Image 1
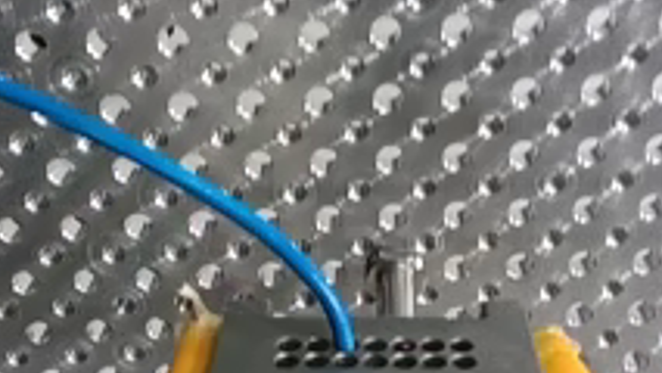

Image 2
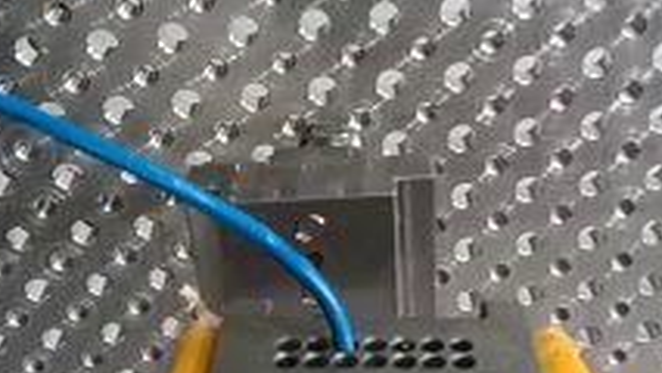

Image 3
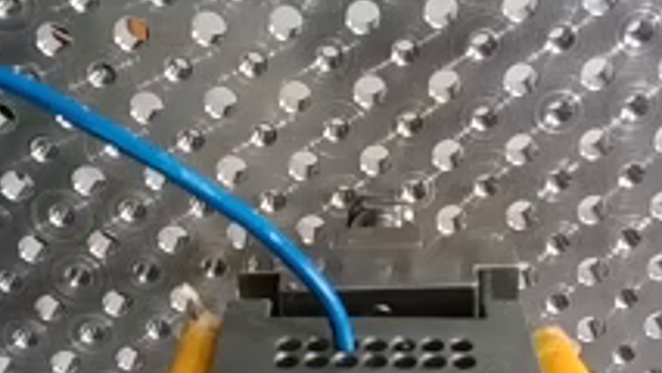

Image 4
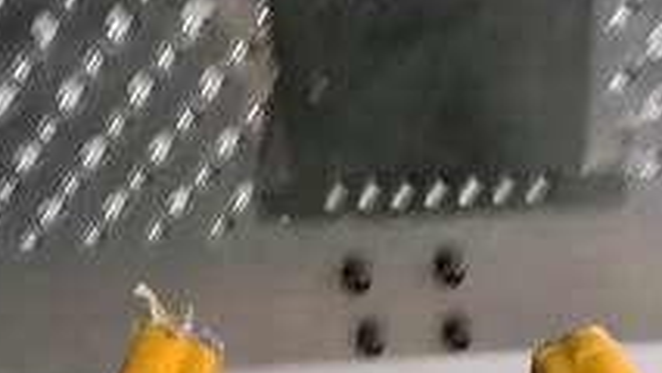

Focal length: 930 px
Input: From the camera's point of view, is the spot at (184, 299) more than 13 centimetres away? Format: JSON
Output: {"estimate": true}
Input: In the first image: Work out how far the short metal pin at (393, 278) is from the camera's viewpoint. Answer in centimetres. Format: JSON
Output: {"estimate_cm": 28.4}
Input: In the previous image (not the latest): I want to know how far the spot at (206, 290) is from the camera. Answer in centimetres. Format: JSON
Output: {"estimate_cm": 27.5}
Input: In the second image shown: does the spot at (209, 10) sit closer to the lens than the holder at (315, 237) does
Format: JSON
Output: {"estimate": false}
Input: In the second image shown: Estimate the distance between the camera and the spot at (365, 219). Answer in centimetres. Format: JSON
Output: {"estimate_cm": 16.0}
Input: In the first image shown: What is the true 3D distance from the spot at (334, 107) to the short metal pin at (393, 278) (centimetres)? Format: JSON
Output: {"estimate_cm": 5.5}
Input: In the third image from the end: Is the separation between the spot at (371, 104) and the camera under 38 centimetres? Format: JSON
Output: {"estimate": true}
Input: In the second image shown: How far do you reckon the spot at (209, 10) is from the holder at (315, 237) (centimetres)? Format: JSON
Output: {"estimate_cm": 12.1}
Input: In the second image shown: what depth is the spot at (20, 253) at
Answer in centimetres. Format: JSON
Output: {"estimate_cm": 29.9}
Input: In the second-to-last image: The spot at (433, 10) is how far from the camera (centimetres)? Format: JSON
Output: {"estimate_cm": 23.9}
